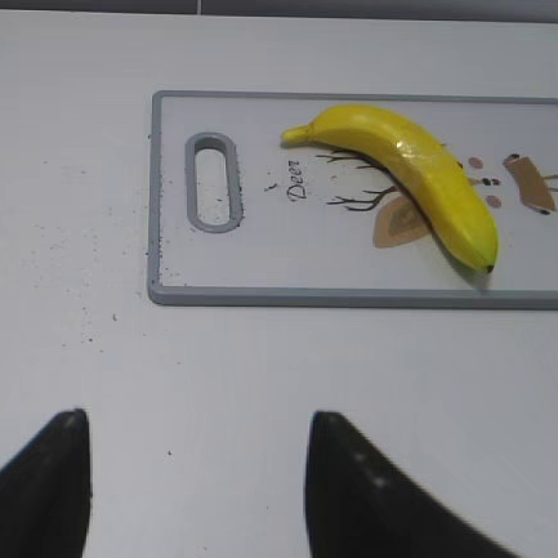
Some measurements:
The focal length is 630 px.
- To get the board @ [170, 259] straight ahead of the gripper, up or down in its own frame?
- Down
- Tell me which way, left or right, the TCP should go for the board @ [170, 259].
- Left
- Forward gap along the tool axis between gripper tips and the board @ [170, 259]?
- Approximately 30.9 centimeters
